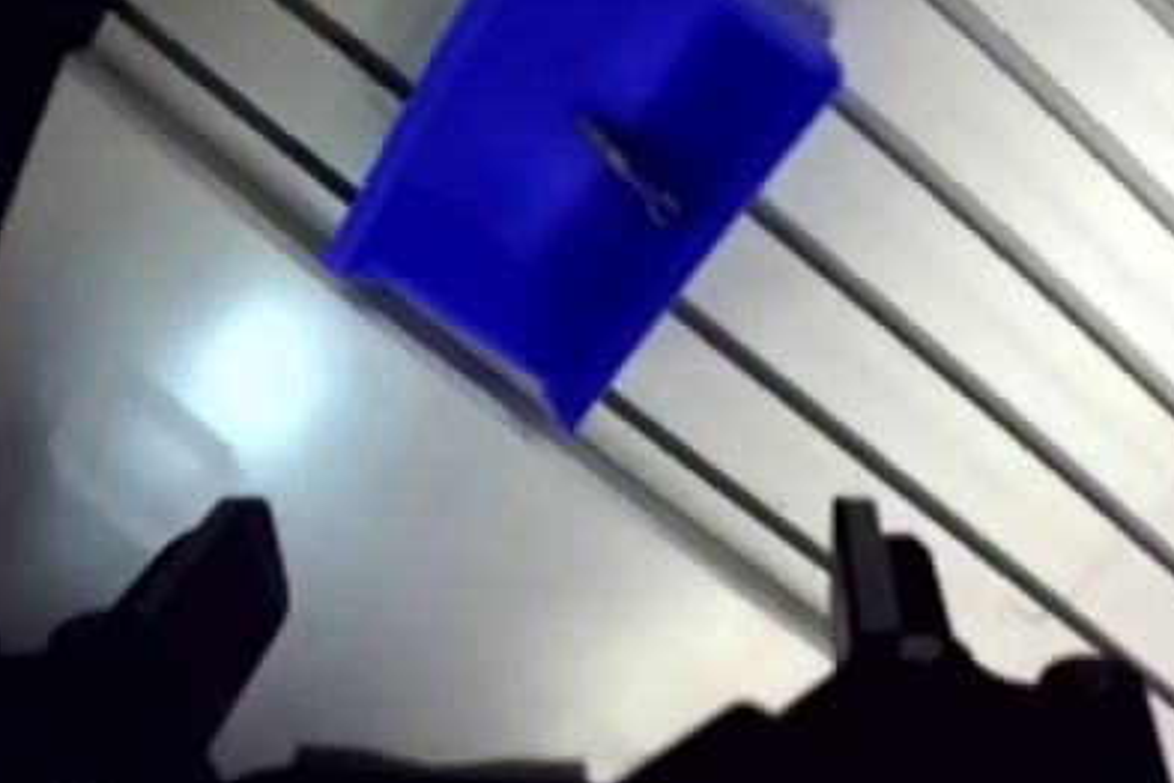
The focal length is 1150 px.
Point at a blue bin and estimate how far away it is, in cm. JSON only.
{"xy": [634, 76], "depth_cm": 38.3}
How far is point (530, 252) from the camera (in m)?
0.419
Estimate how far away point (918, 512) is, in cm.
45.8
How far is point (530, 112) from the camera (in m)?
0.391
